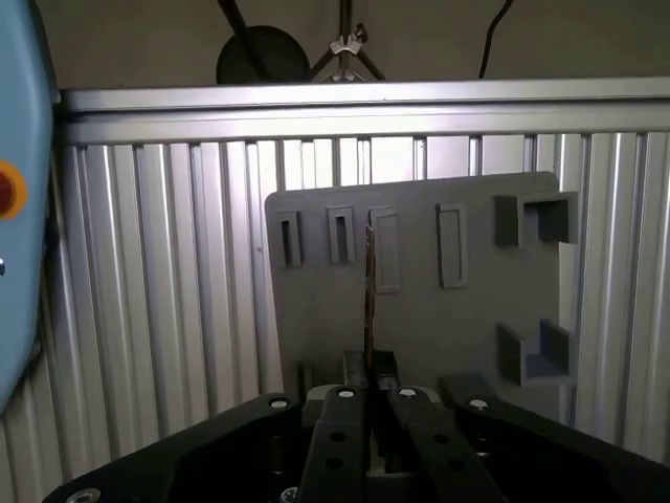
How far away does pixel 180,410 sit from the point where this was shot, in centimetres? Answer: 32 cm
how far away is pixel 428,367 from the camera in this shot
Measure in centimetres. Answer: 31 cm
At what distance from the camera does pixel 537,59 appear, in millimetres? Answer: 1011 mm
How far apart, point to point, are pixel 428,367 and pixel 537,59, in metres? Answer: 1.00 m
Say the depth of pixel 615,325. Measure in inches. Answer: 12 in
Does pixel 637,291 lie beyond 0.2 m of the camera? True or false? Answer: true
